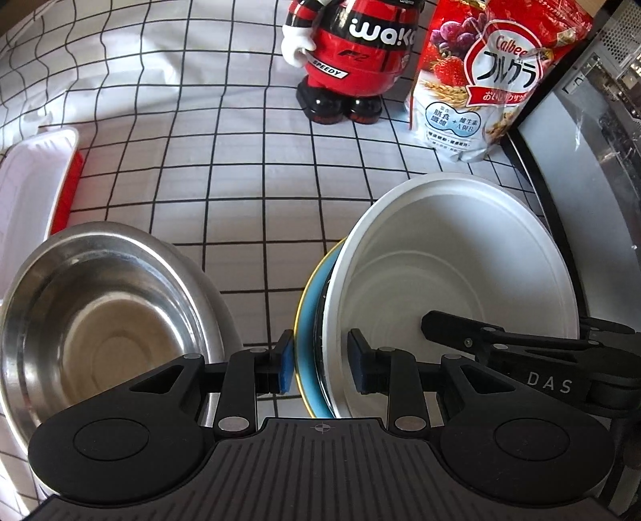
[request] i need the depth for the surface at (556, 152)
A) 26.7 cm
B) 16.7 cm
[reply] A
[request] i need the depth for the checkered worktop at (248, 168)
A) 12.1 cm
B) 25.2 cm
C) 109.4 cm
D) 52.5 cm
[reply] B
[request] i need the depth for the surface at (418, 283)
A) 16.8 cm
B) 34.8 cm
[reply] A
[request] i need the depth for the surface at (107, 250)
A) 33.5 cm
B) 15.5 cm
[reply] B
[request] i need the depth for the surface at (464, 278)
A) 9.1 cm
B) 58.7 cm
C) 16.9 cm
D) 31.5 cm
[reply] C
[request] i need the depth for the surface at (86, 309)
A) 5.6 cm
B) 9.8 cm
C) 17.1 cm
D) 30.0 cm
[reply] C
